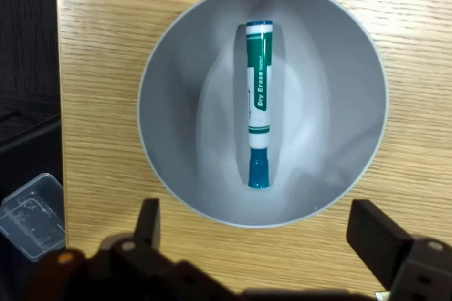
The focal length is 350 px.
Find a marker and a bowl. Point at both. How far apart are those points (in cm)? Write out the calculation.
Marker: at (260, 94), depth ≈ 26.9 cm
Bowl: at (175, 119), depth ≈ 29.0 cm
Offset across the image ≈ 6.7 cm
Depth offset = 29.0 - 26.9 = 2.1 cm
Distance = sqrt(offset across the image^2 + depth offset^2) = sqrt(6.7^2 + 2.1^2) = 7.0 cm
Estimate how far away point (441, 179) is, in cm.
31.2
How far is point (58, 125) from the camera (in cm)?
58.6
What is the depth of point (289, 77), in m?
0.292
